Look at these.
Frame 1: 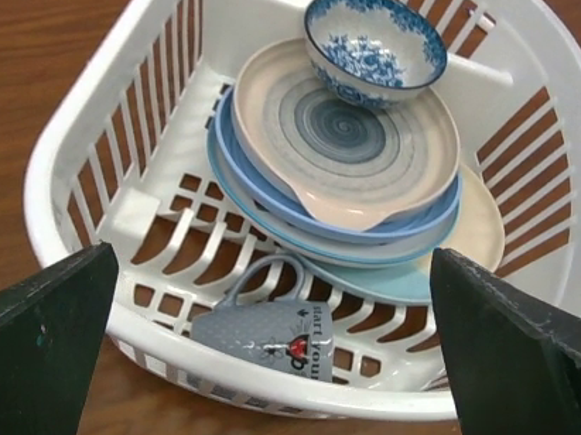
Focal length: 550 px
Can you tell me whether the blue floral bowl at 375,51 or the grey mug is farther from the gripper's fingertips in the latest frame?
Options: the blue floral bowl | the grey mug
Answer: the blue floral bowl
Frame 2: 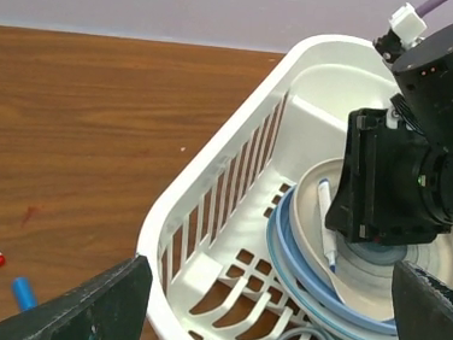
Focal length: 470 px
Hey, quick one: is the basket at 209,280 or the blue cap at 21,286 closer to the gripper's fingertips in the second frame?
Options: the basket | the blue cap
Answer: the basket
